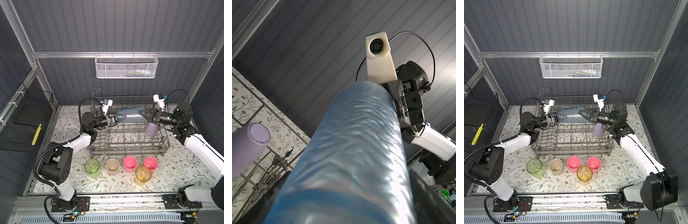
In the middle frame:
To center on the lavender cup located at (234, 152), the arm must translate left.
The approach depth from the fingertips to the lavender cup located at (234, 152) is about 13 cm.
